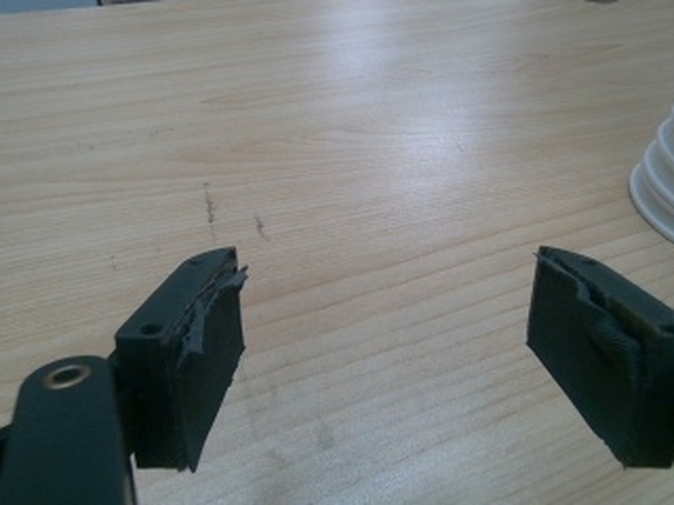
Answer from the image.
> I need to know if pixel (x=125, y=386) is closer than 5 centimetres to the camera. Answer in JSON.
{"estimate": false}
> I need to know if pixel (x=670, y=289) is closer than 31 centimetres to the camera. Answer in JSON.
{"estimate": true}
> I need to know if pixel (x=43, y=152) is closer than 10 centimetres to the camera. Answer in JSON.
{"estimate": false}
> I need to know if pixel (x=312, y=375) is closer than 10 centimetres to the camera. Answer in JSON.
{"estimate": false}
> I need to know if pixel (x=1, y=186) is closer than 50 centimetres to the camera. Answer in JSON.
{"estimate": true}
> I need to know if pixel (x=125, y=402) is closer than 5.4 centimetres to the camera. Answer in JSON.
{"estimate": false}
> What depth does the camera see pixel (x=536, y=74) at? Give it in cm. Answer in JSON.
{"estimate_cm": 32.0}
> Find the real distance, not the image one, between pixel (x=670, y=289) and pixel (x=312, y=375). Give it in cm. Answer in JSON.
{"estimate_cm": 15.6}
